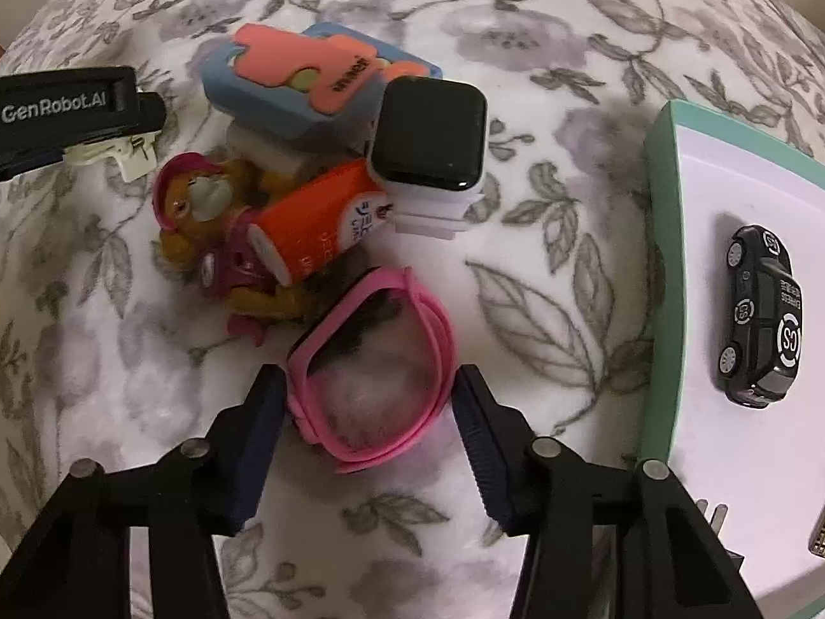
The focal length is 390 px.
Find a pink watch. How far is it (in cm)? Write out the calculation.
Position in the image: (305, 403)
Edge pixels: (322, 318), (429, 426)
Size in pixels = sqrt((429 - 322)^2 + (426 - 318)^2) = 152 px
Physical size ≈ 4.7 cm
Depth = focal length * physical size / size in pixels = 390 * 4.7 / 152 = 12.1 cm
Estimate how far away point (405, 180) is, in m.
0.103
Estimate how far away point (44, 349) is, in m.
0.161
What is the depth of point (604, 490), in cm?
6.3
